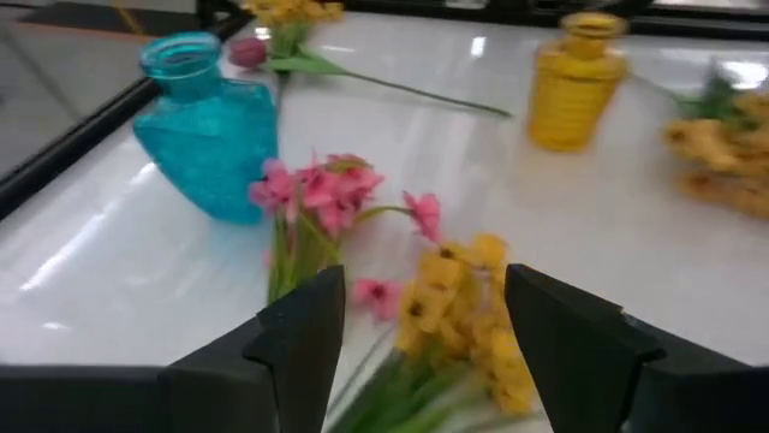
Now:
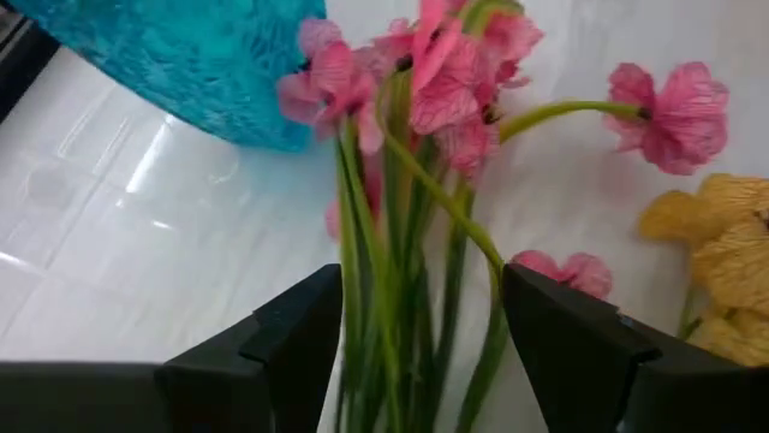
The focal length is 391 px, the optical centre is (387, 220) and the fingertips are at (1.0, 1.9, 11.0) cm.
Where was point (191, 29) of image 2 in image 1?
[218, 157]
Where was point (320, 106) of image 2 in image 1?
[268, 197]
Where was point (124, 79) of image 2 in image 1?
[169, 172]
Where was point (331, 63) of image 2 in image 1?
[277, 178]
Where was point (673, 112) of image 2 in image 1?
[422, 212]
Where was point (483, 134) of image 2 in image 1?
[343, 215]
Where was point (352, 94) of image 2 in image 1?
[285, 193]
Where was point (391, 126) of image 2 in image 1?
[303, 211]
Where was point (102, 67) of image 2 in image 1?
[159, 166]
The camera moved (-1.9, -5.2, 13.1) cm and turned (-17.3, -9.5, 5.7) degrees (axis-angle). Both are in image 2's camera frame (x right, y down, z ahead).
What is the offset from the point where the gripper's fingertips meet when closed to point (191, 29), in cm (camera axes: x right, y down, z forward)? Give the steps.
In image 1: (218, 157)
Lens distortion: small
Corrected for the turn = (218, 157) rotated by (17.3, 9.5, -5.7) degrees = (268, 49)
Parallax in x = 268 - 191 = 77 px
Pixels from centre = 268 - 387 = -119 px
Depth = (focal length · move right - pixels from centre · move ahead) / parallax = (391 · (-1.9) - (-119) · 13.1) / 77 = (-742.9 - (-1558.9)) / 77 = 816 / 77 = 10.6 cm
Right of the camera = (x - centre x) · depth / focal length = (191 - 387) · 10.6 / 391 = -5.3 cm
Down from the camera = (y - centre y) · depth / focal length = (29 - 220) · 10.6 / 391 = -5.2 cm
From the fingertips = (right, down, depth) - fingertips = (-5.3, -5.2, 10.6) - (1.0, 1.9, 11.0) = (-6.3, -7.1, -0.4) cm
If I closed now, would that point be between the fingertips? no
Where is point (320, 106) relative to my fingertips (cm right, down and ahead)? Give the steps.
In image 1: (268, 197)
Lens distortion: small
Corrected for the turn = (268, 197) rotated by (17.3, 9.5, -5.7) degrees = (324, 85)
Parallax in y = 85 - 106 = -21 px
Pixels from centre = 85 - 220 = -135 px
Depth = (focal length · move down - pixels from centre · move ahead) / parallax = (391 · (-5.2) - (-135) · 13.1) / (-21) = (-2033.2 - (-1768.5)) / (-21) = -264.7 / (-21) = 12.6 cm
Right of the camera = (x - centre x) · depth / focal length = (320 - 387) · 12.6 / 391 = -2.2 cm
Down from the camera = (y - centre y) · depth / focal length = (106 - 220) · 12.6 / 391 = -3.7 cm
From the fingertips = (right, down, depth) - fingertips = (-2.2, -3.7, 12.6) - (1.0, 1.9, 11.0) = (-3.2, -5.6, 1.6) cm
If I closed now, would that point be between the fingertips? no
